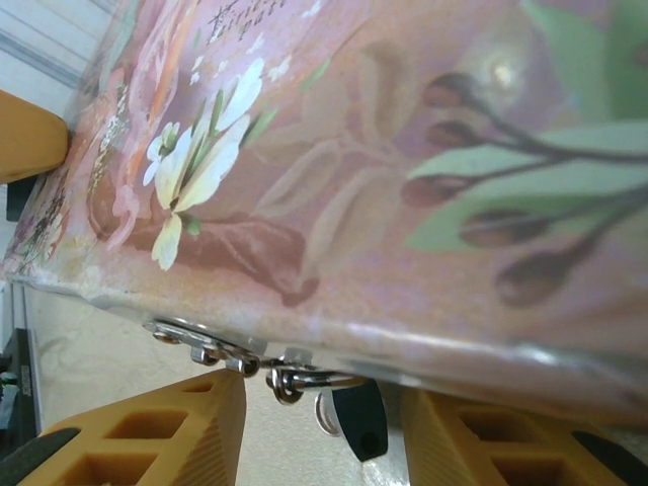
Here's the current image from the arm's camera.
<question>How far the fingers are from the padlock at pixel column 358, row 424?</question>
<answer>approx 0.013 meters</answer>
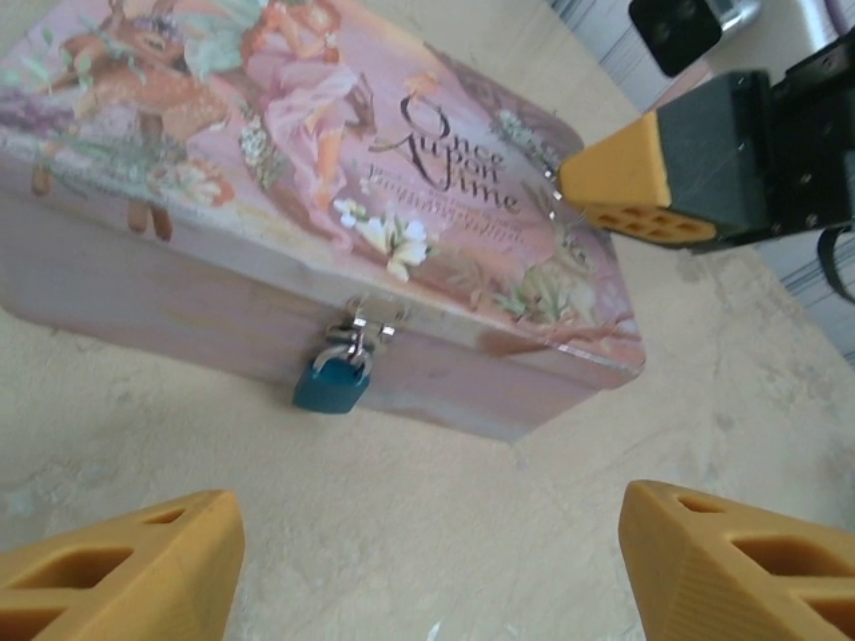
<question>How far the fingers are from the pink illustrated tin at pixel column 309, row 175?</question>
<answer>approx 0.125 meters</answer>
